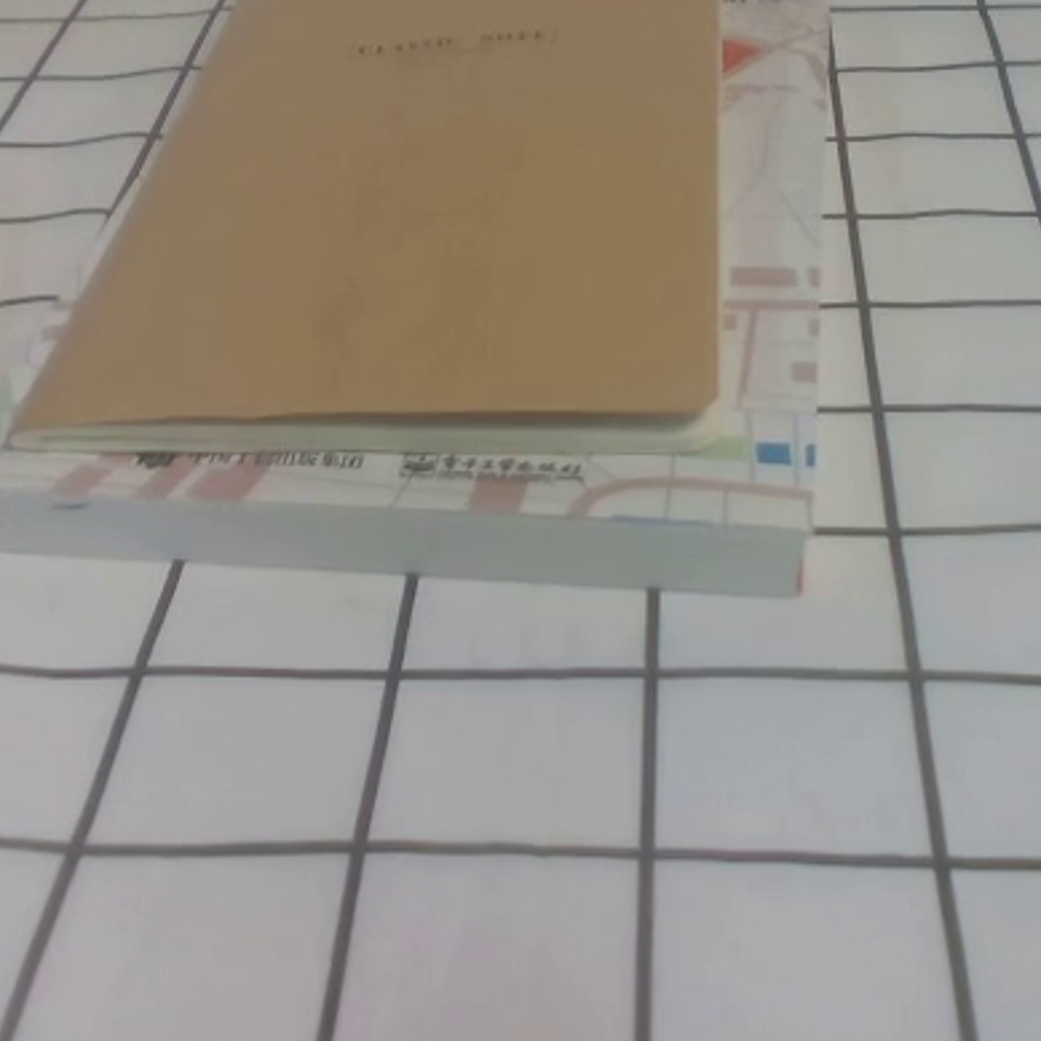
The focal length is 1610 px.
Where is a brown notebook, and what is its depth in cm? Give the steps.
Pixel: (424, 207)
Edges: (137, 199), (715, 199)
Size in pixels = 715 − 137 = 578 px
True size ≈ 13.9 cm
Distance from the camera = focal length × true size ÷ size in pixels = 1610 × 13.9 ÷ 578 = 38.7 cm
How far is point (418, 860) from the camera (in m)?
0.271
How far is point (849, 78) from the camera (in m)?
0.468
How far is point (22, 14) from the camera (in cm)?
52.3
